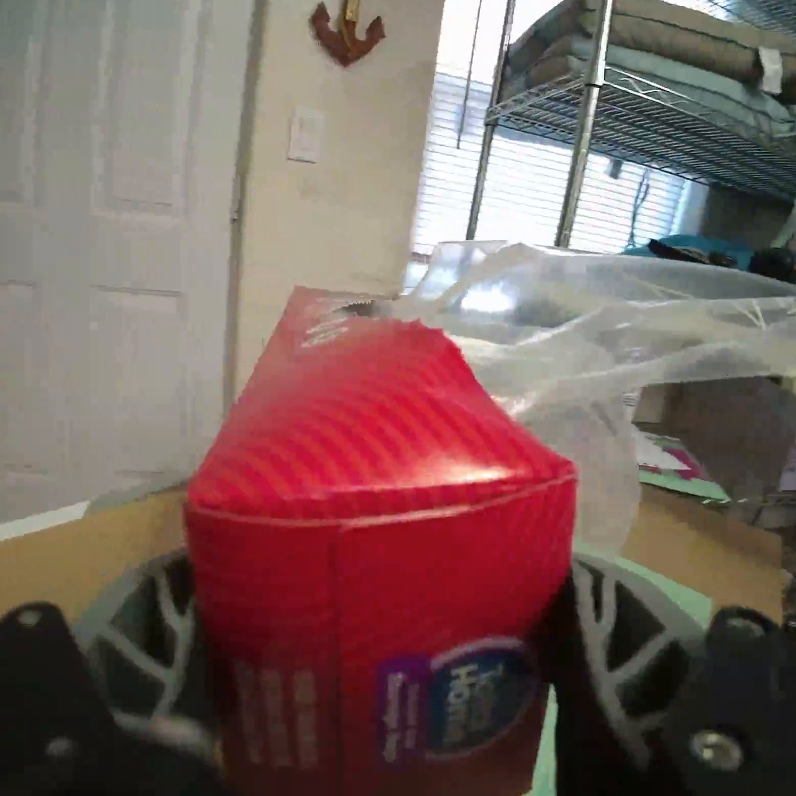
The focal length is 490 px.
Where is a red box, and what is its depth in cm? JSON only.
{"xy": [381, 525], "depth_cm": 7.3}
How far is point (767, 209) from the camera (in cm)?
139.0
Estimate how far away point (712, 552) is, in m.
0.489
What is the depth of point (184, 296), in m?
1.214
